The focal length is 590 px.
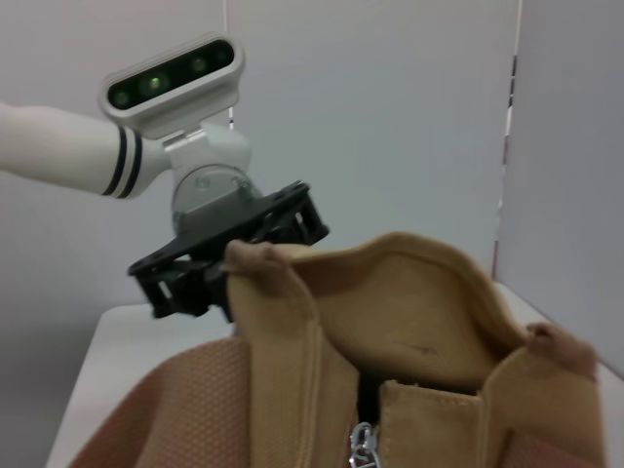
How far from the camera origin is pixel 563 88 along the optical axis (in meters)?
0.765

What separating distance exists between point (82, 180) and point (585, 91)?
23.60 inches

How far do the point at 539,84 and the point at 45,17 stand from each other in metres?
0.638

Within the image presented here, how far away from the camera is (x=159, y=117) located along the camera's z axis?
33.0 centimetres

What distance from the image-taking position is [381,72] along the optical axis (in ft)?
2.677

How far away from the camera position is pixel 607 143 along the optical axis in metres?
0.699

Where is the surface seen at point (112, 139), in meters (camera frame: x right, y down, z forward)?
(-0.140, -0.065, 0.403)

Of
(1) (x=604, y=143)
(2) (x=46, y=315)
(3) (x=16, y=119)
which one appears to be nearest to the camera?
(3) (x=16, y=119)

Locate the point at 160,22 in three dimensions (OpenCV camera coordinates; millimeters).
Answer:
(-198, -266, 744)

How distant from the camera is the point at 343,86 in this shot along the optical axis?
2.665 ft

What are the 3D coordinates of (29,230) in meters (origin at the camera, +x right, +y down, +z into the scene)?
(-0.379, -0.006, 0.782)

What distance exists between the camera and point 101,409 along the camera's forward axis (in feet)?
2.020

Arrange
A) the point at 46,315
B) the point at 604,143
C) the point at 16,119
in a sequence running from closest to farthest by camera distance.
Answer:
the point at 16,119 < the point at 604,143 < the point at 46,315

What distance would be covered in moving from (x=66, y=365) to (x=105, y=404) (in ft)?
0.859

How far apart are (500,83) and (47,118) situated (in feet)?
2.140

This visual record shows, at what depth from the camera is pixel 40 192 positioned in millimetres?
770

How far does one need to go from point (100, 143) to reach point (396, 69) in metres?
0.518

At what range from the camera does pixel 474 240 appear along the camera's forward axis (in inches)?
36.46

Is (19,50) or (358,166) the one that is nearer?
(19,50)

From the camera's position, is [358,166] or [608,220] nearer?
[608,220]

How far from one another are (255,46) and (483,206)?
0.414m

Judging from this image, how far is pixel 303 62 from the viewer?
79.2 cm
